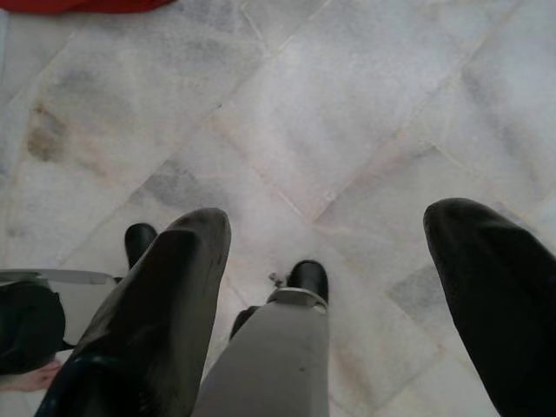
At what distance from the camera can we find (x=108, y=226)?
68.7cm

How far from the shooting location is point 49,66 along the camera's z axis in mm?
697

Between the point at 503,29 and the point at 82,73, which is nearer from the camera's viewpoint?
the point at 503,29

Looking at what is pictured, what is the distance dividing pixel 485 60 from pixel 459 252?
25.43 inches

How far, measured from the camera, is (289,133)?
0.632m

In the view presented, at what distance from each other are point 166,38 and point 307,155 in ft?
1.136

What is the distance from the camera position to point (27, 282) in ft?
1.135

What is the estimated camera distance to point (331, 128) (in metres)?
0.622

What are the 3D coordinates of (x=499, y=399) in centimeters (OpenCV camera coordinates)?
(4.4, 3.8, 6.7)

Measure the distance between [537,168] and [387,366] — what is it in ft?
1.405

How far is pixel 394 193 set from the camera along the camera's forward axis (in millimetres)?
611

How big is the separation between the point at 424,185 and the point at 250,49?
394mm

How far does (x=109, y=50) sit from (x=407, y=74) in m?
0.559

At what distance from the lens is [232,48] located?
64.2 centimetres

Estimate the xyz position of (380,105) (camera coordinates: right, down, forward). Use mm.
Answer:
(184, -169, 610)

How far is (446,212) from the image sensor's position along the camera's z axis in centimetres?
9.2

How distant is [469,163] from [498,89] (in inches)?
5.23

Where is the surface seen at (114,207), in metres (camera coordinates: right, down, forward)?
(-0.314, 0.010, 0.684)

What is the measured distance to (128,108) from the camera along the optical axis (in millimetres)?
673
